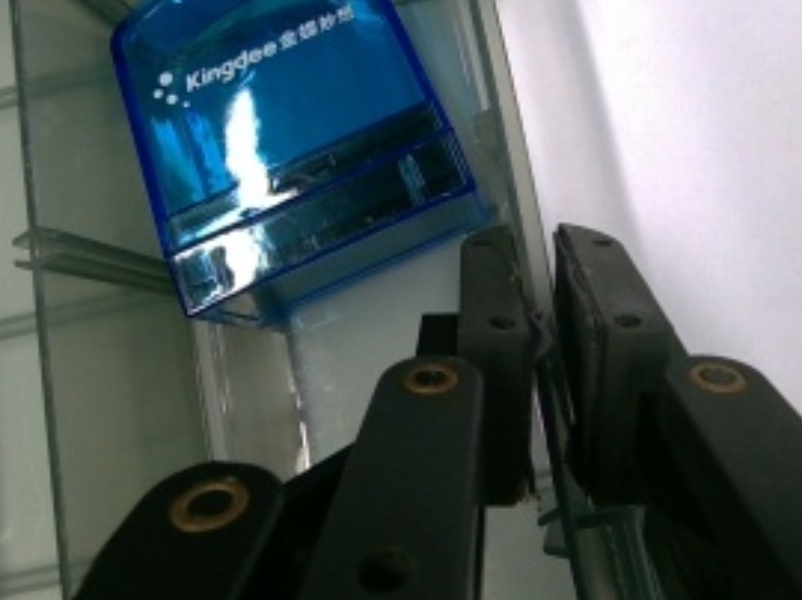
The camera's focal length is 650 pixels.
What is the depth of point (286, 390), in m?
0.120
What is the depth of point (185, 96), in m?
0.105
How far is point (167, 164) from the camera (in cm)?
10.4
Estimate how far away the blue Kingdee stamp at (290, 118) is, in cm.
10.5
